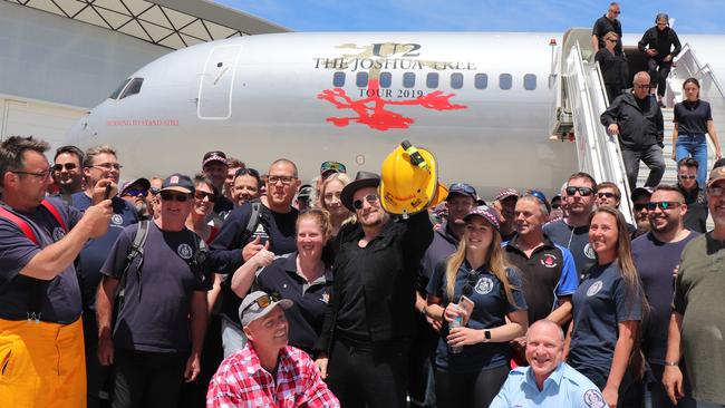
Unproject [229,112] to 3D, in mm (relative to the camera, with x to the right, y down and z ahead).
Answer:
(-2729, -1884, 14305)

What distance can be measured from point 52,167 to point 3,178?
1.74m

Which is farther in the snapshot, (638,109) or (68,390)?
(638,109)

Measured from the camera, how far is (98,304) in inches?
188

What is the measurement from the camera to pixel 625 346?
4234 mm

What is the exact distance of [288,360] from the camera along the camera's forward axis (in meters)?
3.84

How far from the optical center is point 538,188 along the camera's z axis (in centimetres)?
1359

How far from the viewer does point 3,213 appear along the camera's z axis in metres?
3.89

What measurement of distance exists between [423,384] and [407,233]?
155cm

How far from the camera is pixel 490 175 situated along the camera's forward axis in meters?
13.7

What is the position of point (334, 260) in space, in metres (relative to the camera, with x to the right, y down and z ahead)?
(-0.20, 0.39, 4.81)

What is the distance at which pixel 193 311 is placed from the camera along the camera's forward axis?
496cm

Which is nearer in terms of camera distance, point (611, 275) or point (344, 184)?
point (611, 275)

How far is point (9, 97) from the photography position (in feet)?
92.7

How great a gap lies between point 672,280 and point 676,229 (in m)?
0.43

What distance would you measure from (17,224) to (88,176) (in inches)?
70.0

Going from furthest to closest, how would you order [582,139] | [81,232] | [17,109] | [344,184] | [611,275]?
[17,109], [582,139], [344,184], [611,275], [81,232]

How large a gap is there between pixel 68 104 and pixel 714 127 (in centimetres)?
2774

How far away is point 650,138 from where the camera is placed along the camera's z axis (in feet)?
27.5

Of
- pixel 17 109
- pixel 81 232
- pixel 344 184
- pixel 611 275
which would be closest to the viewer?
pixel 81 232

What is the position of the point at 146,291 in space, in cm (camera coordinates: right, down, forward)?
(-146, 59, 472)

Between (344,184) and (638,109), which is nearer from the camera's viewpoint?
(344,184)

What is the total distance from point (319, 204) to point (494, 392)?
2.03m
